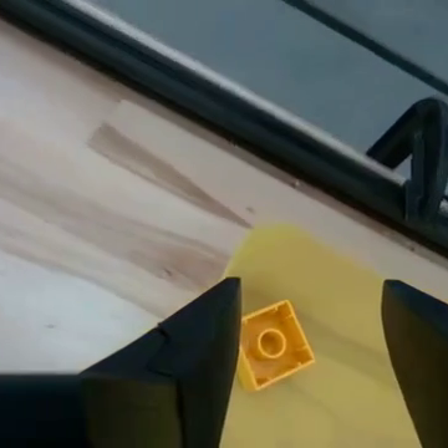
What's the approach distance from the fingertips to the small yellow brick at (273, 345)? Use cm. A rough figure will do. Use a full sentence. Ignoring sideways offset, the small yellow brick at (273, 345) is ahead of the fingertips along the tool axis by 7 cm.
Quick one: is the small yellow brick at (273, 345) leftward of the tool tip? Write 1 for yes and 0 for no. 1
